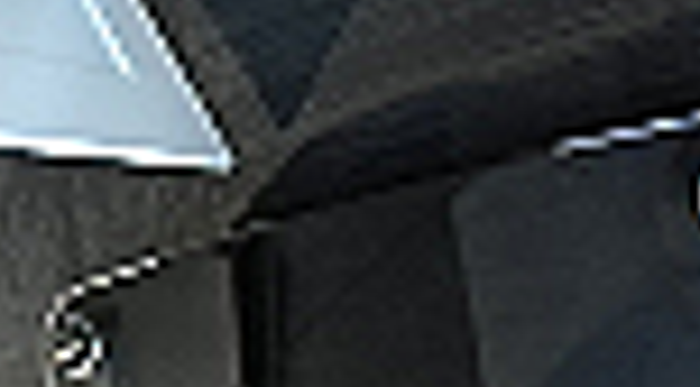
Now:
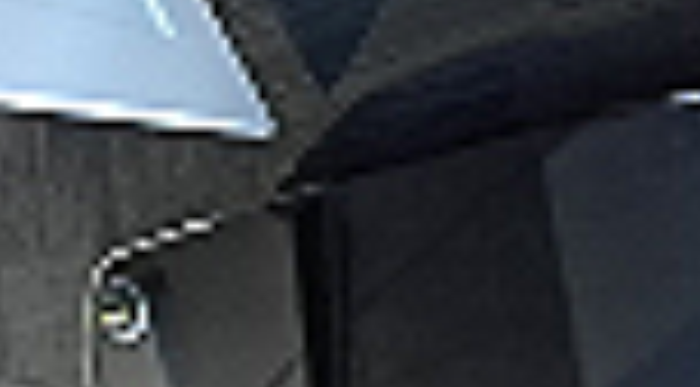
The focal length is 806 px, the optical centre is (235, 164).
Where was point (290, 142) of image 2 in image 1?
[244, 180]
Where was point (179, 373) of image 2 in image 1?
out of view
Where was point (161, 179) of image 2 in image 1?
[124, 217]
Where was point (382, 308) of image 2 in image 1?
[314, 340]
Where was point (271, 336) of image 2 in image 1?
[213, 368]
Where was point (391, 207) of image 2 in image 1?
[323, 245]
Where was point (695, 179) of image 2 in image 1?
[579, 219]
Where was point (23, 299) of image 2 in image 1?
out of view
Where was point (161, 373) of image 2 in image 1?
out of view
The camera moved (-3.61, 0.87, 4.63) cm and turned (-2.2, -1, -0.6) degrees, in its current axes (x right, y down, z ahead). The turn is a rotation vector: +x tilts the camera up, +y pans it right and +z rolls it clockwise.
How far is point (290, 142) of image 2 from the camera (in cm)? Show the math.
In image 1: (244, 180)
Lens distortion: small
Corrected for the turn = (244, 180) rotated by (2.2, 1, 0.6) degrees = (258, 149)
Parallax in x = 258 - 290 = -32 px
Pixels from centre = 258 - 235 = 23 px
Depth = (focal length × move right - pixels from centre × move ahead) / parallax = (806 × (-3.61) - 23 × 4.63) / (-32) = (-2909.66 - 106.49) / (-32) = -3016.15 / (-32) = 94.3 cm
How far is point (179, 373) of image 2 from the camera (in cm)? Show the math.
In image 1: out of view, so can't triangulate
Depth by eye ≈ 65.7 cm
